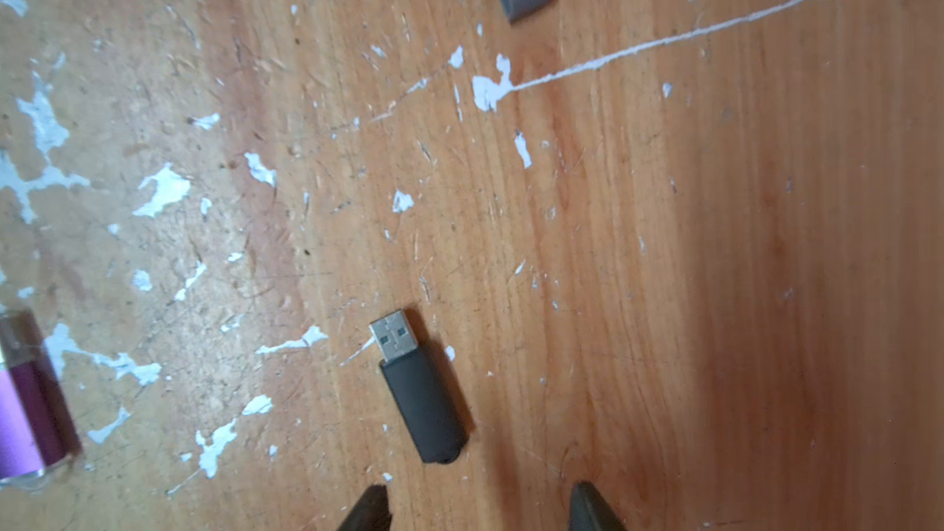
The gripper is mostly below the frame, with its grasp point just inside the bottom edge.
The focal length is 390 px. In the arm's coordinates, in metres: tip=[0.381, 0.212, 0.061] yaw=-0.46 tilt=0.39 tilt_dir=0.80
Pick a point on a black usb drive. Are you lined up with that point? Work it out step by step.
Black usb drive: pixel (436, 429)
Where the gripper would land: (468, 427)
Gap right in the image ≈ -0.012 m
Gap up in the image ≈ 0.002 m
Image right, in the arm's axes = (cos(yaw), sin(yaw)) = (cos(-0.46), sin(-0.46)) = (0.896, -0.444)
Image up, in the arm's axes = (-sin(yaw), cos(yaw)) = (0.444, 0.896)
Move = gap right * image right + gap up * image up = -0.012 * (0.896, -0.444) + 0.002 * (0.444, 0.896) = (-0.010, 0.007) m
New position = tip + move = (0.381, 0.212) + (-0.010, 0.007) = (0.371, 0.219) m
Length of the move = sqrt((-0.010)^2 + 0.007^2) = 0.012 m
Lined up (within 0.02 m)? 0.012 < 0.02, so yes
